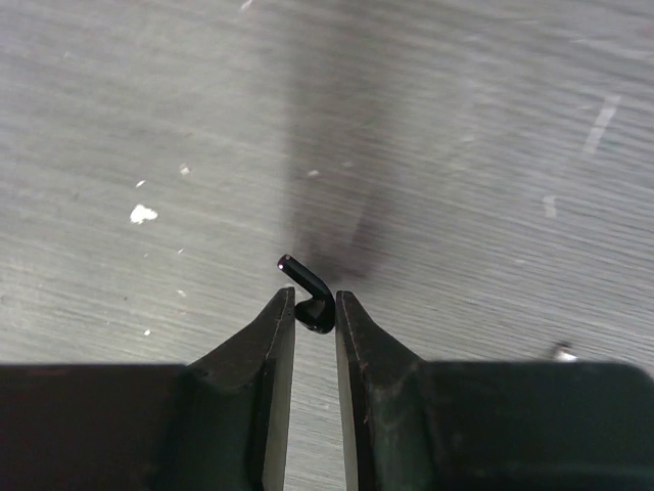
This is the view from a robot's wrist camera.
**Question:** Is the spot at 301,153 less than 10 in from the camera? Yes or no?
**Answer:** yes

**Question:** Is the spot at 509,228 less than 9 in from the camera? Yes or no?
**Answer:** yes

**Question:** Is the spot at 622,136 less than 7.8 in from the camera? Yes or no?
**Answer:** yes

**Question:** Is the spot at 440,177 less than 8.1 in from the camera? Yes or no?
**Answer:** yes

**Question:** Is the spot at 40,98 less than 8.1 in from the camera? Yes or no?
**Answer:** yes

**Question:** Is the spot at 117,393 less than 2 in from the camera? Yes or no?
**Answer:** yes

